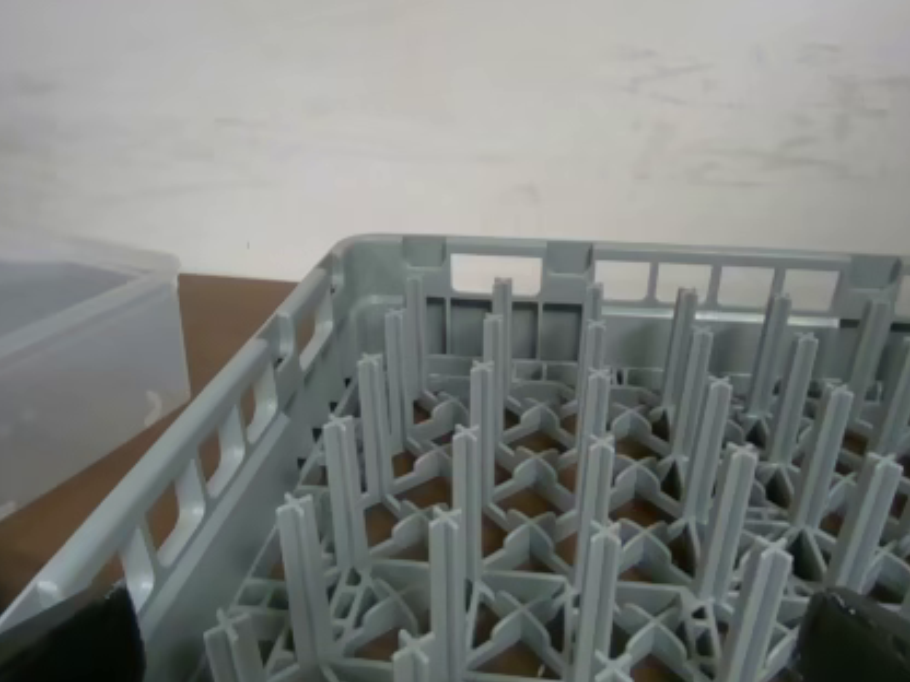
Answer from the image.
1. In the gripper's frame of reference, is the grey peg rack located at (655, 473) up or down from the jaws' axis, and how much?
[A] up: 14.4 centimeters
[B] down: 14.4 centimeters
[B]
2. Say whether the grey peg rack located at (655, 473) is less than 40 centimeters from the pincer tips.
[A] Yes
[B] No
[A]
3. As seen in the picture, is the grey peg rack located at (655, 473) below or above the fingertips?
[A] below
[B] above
[B]
